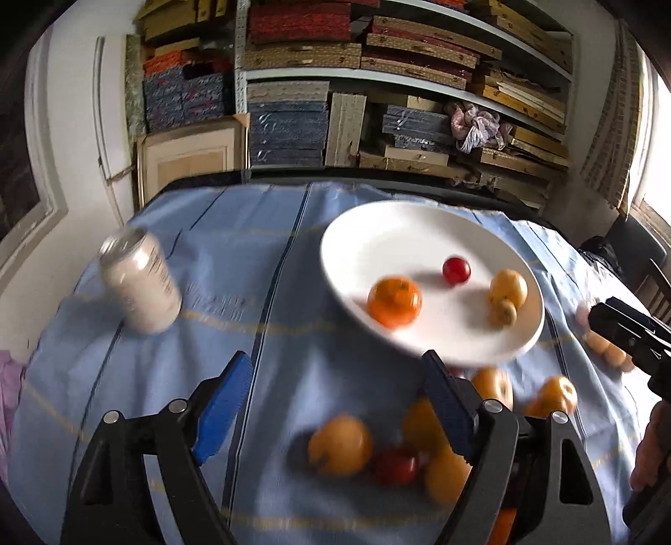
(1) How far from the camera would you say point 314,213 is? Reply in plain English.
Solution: The range from the camera to point 314,213 is 37.7 centimetres.
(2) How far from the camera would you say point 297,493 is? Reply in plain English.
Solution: The range from the camera to point 297,493 is 12.4 centimetres.
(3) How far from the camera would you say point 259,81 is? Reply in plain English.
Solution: The range from the camera to point 259,81 is 92.0 centimetres.
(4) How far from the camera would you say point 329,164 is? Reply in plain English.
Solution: The range from the camera to point 329,164 is 122.6 centimetres.
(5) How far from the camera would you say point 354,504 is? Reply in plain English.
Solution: The range from the camera to point 354,504 is 12.0 centimetres.
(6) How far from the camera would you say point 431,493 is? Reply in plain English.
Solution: The range from the camera to point 431,493 is 11.3 centimetres.
